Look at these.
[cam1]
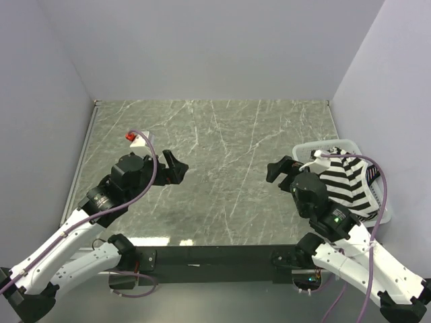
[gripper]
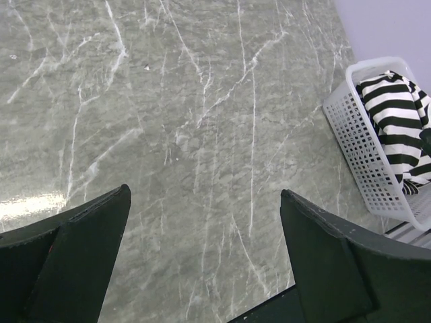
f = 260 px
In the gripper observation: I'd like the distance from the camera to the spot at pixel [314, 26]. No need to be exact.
Looks like 67 centimetres.
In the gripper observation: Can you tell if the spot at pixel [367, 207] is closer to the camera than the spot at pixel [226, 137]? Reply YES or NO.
NO
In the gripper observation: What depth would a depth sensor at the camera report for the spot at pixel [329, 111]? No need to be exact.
I'd say 58 centimetres.
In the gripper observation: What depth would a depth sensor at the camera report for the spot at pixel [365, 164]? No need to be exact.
It's roughly 54 centimetres from the lens.
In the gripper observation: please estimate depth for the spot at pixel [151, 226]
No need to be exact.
Depth: 37 centimetres.
